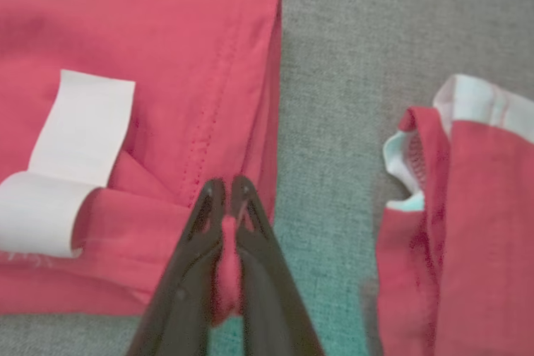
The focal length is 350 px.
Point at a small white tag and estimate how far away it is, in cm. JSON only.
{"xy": [38, 198], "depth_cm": 9.2}
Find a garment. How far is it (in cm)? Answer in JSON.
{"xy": [524, 255], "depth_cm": 9.3}
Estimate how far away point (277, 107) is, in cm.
12.2
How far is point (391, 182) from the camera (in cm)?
12.3
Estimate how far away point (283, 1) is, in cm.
14.4
